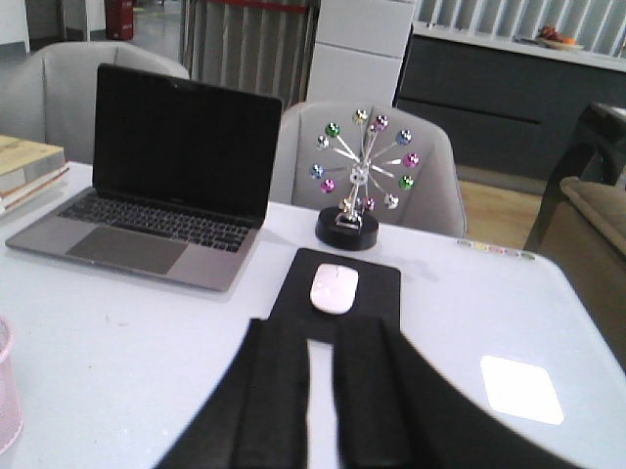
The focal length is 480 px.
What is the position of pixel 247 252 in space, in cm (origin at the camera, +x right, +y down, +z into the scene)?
(-9.1, 4.3, 70.5)

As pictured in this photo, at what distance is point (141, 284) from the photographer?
24.23 inches

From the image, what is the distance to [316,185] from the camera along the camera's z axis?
1018 millimetres

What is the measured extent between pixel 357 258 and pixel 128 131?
0.421 metres

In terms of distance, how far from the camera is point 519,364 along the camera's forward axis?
0.594m

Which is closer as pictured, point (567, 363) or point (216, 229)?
point (567, 363)

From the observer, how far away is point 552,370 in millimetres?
592

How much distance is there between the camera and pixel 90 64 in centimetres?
113.7

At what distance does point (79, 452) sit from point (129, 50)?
990mm

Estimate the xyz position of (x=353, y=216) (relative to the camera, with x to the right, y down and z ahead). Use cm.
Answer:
(7.0, -1.1, 77.8)

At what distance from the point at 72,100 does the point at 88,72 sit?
0.074 metres

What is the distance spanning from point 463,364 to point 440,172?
1.519 ft

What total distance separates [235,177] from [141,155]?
0.159 m

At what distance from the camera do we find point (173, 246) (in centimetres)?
68.5

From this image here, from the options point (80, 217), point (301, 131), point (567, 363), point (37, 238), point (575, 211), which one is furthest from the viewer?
point (575, 211)

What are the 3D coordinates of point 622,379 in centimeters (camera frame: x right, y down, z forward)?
(38.5, 19.3, 59.8)

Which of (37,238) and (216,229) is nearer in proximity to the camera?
(37,238)

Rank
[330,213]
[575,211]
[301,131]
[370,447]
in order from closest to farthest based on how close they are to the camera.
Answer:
[370,447] < [330,213] < [301,131] < [575,211]

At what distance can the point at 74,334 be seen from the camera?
1.724 feet

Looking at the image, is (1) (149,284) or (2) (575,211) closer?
(1) (149,284)

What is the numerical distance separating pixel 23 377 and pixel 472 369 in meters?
0.479

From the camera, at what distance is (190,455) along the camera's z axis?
0.072m

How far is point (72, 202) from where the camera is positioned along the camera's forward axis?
0.754 metres
